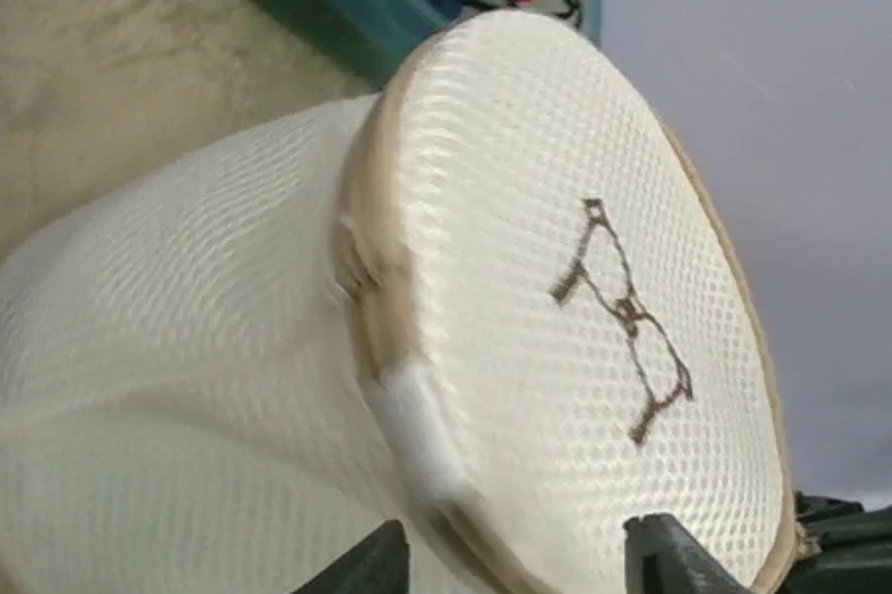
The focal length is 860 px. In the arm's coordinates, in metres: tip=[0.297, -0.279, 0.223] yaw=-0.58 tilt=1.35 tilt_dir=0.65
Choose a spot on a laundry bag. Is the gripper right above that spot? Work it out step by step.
Laundry bag: pixel (396, 317)
Where the gripper would land: (459, 539)
Error right in the image ≈ -0.028 m
Error up in the image ≈ 0.032 m
Image right, in the arm's axes = (cos(yaw), sin(yaw)) = (cos(-0.58), sin(-0.58)) = (0.836, -0.548)
Image up, in the arm's axes = (-sin(yaw), cos(yaw)) = (0.548, 0.836)
Move = error right * image right + error up * image up = -0.028 * (0.836, -0.548) + 0.032 * (0.548, 0.836) = (-0.006, 0.042) m
New position = tip + move = (0.297, -0.279) + (-0.006, 0.042) = (0.291, -0.237) m
Distance to move = sqrt((-0.006)^2 + 0.042^2) = 0.042 m
Lined up (within 0.02 m)? 0.042 >= 0.02, so no
